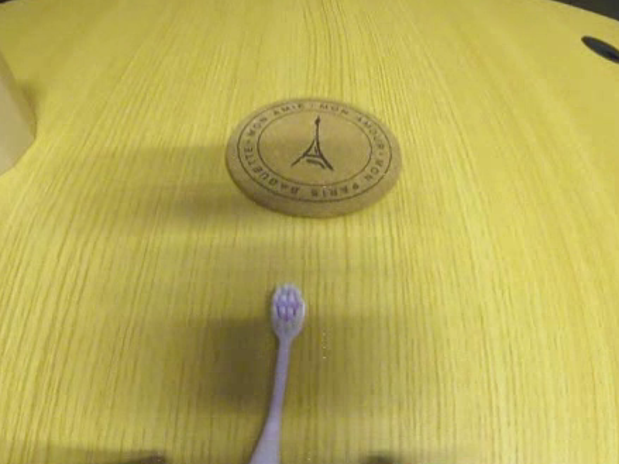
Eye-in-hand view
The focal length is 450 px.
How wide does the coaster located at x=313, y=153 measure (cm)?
9.0

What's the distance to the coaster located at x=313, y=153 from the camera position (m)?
0.229

